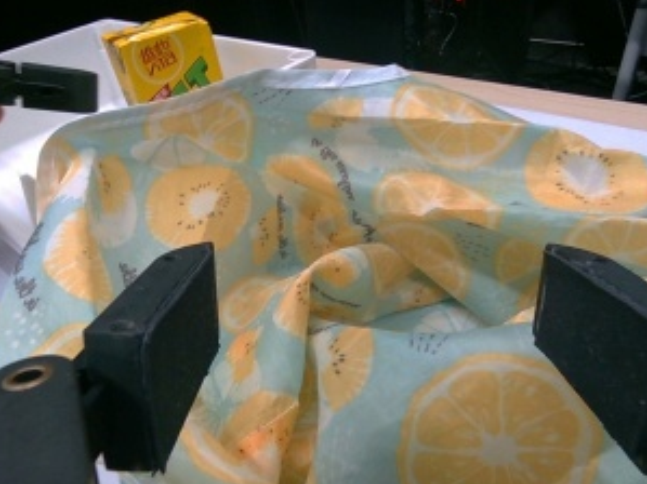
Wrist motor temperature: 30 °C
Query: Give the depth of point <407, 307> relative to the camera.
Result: 23.2 centimeters
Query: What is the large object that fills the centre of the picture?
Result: A fabric item with a fruit print
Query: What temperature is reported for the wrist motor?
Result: The reported wrist motor temperature is 30 °C.
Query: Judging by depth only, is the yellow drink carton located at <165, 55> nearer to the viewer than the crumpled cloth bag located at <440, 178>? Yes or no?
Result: No
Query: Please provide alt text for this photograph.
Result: A robot gripper's dark jaws are positioned before a rumpled, fruit-patterned fabric, with a white container behind it.
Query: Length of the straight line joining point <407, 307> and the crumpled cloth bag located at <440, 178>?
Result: 7.1 centimeters
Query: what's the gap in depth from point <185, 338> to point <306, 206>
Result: 14.1 centimeters
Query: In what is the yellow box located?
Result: The yellow box is in the white container.
